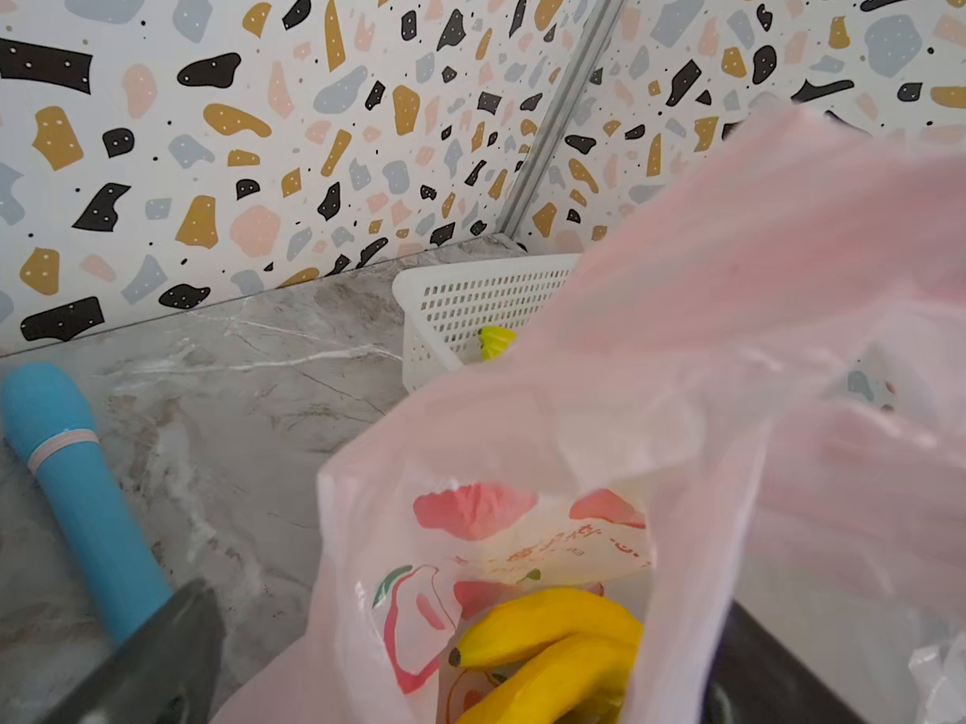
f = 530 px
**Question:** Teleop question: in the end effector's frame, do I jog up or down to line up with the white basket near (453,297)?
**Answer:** Down

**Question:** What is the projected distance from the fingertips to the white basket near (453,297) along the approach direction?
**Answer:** 412 millimeters

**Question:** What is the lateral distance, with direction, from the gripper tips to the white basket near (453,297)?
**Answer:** Right: 6 millimeters

